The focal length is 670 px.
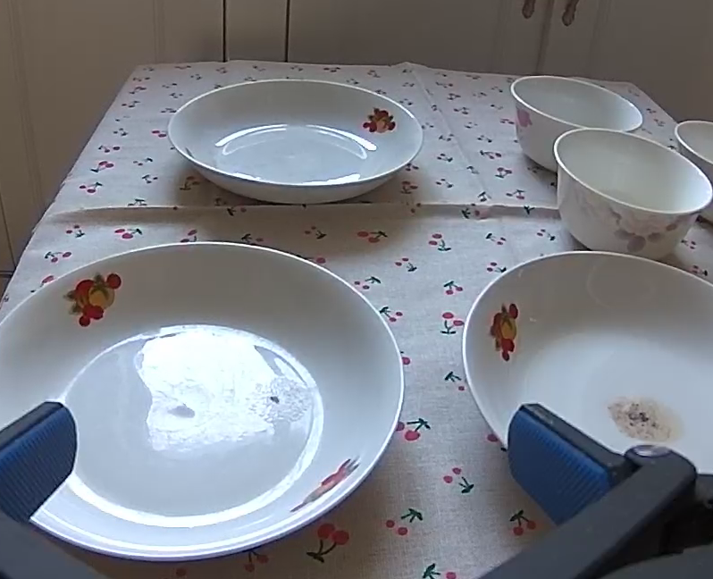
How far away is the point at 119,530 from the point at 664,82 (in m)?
1.04

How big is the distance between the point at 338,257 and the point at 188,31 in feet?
1.97

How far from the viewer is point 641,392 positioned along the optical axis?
1.001 feet

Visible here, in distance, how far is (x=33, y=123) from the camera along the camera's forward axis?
885 millimetres

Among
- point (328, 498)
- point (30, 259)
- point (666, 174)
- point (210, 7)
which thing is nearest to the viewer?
point (328, 498)

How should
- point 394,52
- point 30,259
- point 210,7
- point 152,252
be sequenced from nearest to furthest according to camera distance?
point 152,252
point 30,259
point 210,7
point 394,52

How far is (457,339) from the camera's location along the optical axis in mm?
337

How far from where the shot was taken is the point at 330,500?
0.711 ft

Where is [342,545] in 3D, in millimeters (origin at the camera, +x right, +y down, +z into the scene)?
(-4, 96, 238)

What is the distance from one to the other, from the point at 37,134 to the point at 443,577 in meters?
0.91

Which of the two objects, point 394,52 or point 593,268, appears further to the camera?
point 394,52

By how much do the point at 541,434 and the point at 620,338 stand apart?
0.23m

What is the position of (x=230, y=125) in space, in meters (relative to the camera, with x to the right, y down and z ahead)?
(-0.097, -0.127, 0.501)

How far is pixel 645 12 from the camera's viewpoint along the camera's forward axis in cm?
89.5

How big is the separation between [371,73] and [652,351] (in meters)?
0.43

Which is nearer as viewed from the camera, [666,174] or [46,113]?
[666,174]

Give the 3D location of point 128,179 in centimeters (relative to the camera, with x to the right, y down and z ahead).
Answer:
(-16.1, -7.7, 44.7)

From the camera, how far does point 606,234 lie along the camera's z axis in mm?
382

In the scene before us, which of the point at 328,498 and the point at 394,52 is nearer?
the point at 328,498

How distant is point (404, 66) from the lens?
659mm

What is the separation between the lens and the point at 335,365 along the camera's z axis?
0.29 metres

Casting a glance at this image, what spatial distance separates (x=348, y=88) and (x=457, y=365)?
28.6 cm

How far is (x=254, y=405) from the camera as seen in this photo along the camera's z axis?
28.6cm
